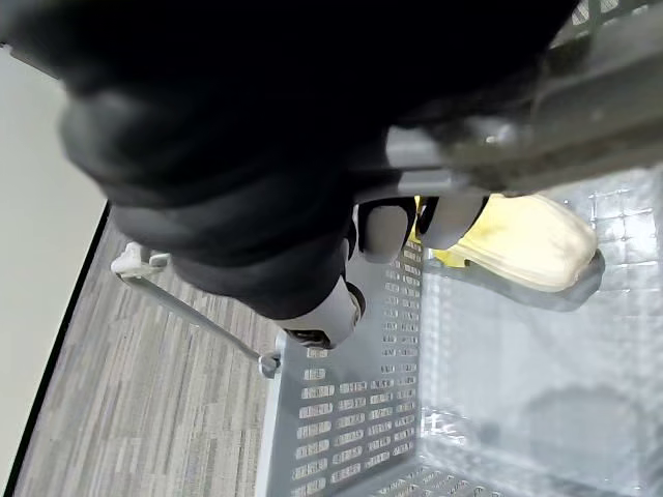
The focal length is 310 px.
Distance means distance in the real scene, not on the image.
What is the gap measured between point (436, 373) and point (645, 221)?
23.3 cm

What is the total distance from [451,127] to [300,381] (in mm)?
187

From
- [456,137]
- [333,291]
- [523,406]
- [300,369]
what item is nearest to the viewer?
[456,137]

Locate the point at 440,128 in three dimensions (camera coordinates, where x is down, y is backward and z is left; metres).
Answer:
(-0.026, -0.061, -0.023)

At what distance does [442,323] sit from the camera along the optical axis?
13.64 inches

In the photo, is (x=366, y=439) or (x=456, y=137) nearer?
(x=456, y=137)

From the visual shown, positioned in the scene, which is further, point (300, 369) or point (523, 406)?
point (523, 406)

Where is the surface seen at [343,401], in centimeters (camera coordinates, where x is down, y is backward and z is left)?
(10.8, -24.0, -1.6)

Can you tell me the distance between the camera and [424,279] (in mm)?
369

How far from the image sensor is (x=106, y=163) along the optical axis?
5.0cm

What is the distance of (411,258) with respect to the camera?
35.1 centimetres

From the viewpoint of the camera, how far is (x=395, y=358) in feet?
1.005

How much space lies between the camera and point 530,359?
0.969 ft

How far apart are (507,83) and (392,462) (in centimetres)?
32.4

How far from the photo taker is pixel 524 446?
11.08 inches

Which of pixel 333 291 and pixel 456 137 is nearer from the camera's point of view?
pixel 456 137

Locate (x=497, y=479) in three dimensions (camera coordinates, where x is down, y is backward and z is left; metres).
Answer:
(0.200, -0.283, -0.159)

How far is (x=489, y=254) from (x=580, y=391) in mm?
140

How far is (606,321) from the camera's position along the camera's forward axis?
0.885 ft

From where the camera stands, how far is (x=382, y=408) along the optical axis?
0.284 metres

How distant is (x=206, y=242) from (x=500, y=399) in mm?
337

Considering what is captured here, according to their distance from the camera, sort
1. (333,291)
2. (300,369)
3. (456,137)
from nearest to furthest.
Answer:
1. (456,137)
2. (333,291)
3. (300,369)

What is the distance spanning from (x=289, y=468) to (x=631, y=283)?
1.033 ft
